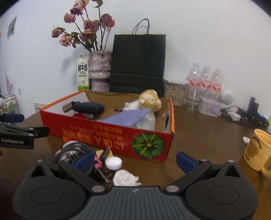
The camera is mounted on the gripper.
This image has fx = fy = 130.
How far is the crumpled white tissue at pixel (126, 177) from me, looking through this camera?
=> 0.176 meters
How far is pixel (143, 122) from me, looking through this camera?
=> 0.265 meters
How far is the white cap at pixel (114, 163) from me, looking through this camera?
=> 0.217 meters
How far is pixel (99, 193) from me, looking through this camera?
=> 0.052 meters
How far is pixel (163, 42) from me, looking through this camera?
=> 0.452 meters
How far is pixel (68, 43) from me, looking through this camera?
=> 0.476 meters
